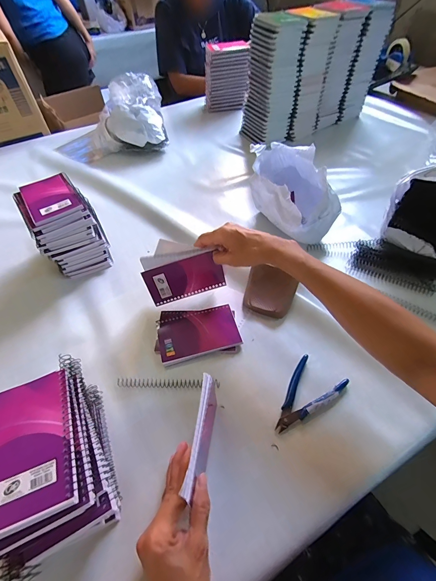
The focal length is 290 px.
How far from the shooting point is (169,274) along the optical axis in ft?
1.586

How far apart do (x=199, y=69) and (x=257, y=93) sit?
0.648m

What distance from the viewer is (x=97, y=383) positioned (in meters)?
0.434

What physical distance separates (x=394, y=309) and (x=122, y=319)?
413 millimetres

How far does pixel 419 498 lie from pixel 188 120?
1.213 meters

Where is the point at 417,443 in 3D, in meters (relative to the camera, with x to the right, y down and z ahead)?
(0.251, 0.193, 0.369)

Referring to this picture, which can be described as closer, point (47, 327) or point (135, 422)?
point (135, 422)

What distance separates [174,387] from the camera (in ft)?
1.420

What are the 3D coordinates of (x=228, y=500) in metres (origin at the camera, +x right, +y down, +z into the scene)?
(0.013, 0.245, 0.342)

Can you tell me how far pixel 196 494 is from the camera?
0.295m

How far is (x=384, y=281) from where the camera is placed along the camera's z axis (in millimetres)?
543

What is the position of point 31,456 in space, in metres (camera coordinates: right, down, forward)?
(-0.174, 0.155, 0.274)

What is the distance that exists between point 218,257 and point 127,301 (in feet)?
0.687

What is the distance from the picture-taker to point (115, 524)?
332 mm

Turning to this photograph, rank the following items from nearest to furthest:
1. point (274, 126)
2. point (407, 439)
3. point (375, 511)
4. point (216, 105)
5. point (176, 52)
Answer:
point (407, 439) < point (375, 511) < point (274, 126) < point (216, 105) < point (176, 52)

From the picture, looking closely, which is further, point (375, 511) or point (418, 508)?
point (418, 508)

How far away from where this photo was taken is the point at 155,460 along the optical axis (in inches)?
14.74

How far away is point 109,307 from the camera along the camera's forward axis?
53.6cm

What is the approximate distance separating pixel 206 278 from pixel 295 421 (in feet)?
0.846

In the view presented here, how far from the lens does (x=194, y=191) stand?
0.771 metres

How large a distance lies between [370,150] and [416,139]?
0.122 m

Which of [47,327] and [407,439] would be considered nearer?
[407,439]

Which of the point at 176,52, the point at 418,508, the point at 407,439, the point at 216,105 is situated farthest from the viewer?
the point at 176,52
